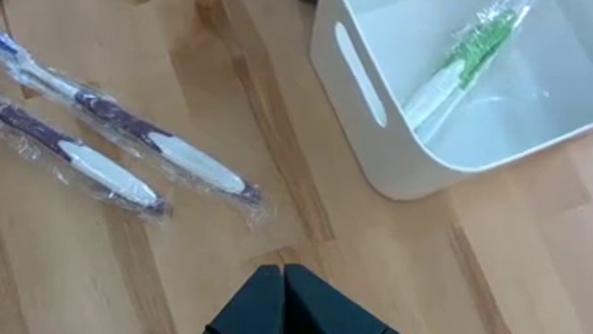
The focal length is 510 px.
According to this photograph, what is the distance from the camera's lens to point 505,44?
1.150ft

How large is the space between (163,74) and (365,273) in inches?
6.51

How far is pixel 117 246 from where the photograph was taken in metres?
0.267

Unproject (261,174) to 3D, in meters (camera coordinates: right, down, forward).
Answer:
(-0.021, 0.004, 0.297)

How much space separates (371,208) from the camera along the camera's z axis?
303 millimetres

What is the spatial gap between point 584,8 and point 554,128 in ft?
0.263

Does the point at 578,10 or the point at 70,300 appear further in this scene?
the point at 578,10

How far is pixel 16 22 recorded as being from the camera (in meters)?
0.297

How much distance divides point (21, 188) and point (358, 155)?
0.191 metres

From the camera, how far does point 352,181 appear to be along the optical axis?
0.307m

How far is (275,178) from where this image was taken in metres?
0.297

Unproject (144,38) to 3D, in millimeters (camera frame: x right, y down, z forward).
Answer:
(-93, -78, 310)

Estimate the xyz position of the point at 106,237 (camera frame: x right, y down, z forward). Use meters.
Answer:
(-0.103, 0.038, 0.267)

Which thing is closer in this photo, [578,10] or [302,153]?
[302,153]

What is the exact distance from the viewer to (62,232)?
0.864 ft

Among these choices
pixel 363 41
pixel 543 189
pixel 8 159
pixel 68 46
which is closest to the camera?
pixel 363 41

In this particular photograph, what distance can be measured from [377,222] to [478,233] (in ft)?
0.201

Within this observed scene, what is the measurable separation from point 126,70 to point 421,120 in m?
0.175

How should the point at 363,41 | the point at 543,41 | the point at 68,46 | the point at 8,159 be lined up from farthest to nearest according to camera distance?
the point at 543,41, the point at 68,46, the point at 8,159, the point at 363,41

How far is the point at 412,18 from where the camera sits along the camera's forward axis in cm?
34.5

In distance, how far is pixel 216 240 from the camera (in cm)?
27.9

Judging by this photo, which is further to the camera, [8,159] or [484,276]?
[484,276]

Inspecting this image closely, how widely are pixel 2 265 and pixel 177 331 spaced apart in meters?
0.099
